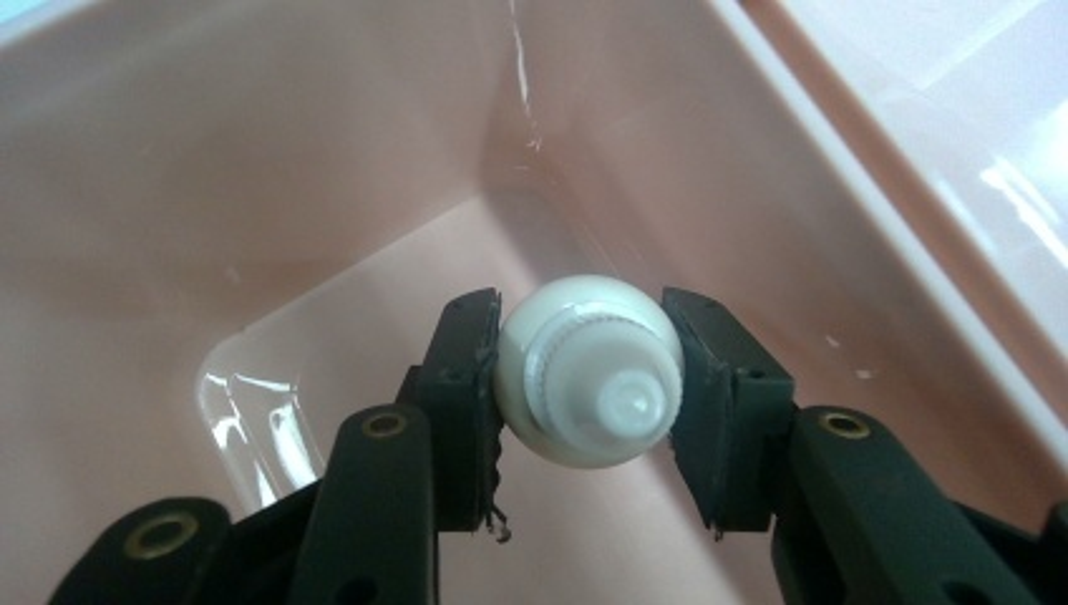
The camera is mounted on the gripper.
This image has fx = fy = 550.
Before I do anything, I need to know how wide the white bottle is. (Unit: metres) 0.027 m
